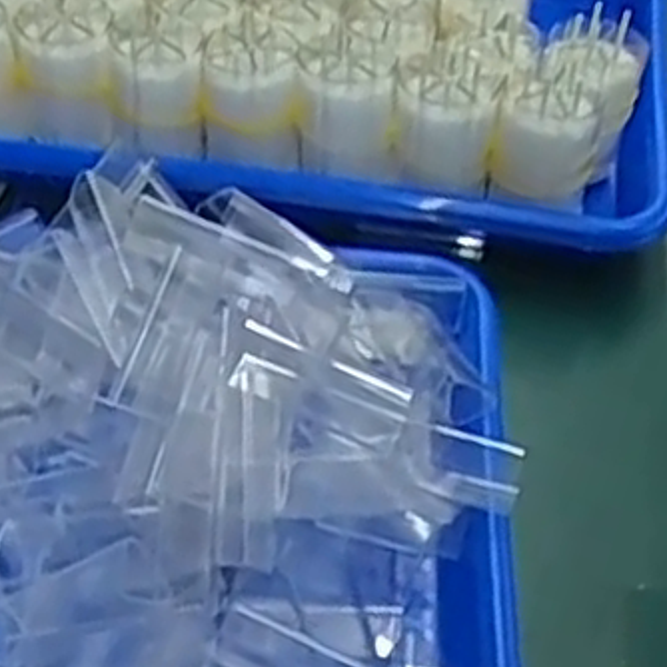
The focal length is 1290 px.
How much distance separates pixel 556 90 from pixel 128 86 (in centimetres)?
17.0

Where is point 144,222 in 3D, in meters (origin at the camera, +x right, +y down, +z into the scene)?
(-0.063, -0.037, 0.431)

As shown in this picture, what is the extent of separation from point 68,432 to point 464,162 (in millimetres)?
203

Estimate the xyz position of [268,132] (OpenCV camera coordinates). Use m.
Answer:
(-0.026, -0.082, 0.525)

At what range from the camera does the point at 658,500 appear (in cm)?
45.4

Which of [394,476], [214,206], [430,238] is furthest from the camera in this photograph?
[430,238]

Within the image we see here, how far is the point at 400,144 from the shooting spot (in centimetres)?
51.8

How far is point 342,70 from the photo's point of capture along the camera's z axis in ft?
1.66

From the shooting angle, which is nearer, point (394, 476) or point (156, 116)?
point (394, 476)

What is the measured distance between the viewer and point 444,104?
49.8 cm

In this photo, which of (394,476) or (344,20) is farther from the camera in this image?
(344,20)

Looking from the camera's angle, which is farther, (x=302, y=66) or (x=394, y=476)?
(x=302, y=66)

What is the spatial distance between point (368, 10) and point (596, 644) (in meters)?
0.28

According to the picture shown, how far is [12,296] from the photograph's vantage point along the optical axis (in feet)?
1.44

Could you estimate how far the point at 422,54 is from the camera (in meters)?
0.52

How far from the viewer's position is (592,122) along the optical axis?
49.5 cm

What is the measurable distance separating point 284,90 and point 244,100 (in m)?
0.02

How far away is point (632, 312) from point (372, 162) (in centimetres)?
12.4

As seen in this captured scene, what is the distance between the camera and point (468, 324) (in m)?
0.47

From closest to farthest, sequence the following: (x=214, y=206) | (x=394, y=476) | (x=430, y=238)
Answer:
(x=394, y=476) < (x=214, y=206) < (x=430, y=238)

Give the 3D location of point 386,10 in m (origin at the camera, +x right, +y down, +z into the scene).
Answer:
(0.022, -0.136, 0.542)

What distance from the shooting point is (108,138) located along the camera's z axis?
539 millimetres

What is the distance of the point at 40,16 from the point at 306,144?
4.72 inches
